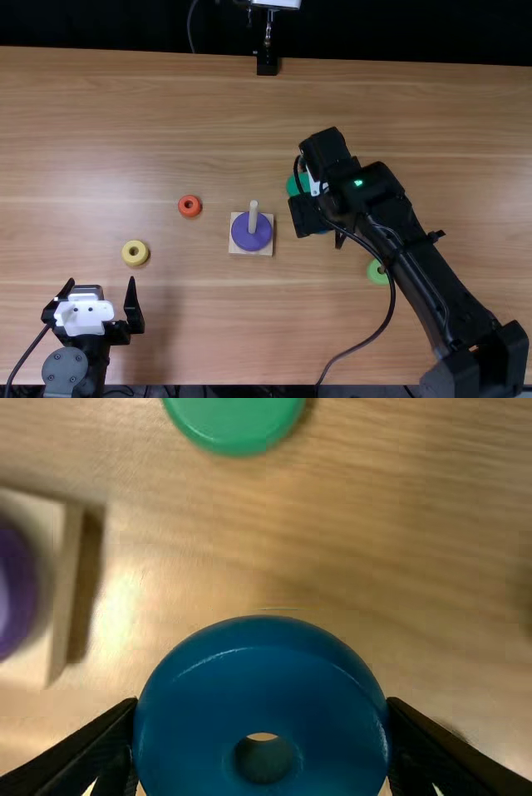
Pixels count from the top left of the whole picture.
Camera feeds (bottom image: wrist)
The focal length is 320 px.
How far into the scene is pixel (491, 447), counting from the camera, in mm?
147 mm.
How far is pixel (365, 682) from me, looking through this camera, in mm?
81 mm.
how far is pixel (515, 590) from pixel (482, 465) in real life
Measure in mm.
66 mm.
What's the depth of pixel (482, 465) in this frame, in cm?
14.8 cm.
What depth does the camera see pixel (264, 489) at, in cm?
15.0 cm.
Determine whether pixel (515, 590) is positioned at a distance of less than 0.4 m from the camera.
Yes.
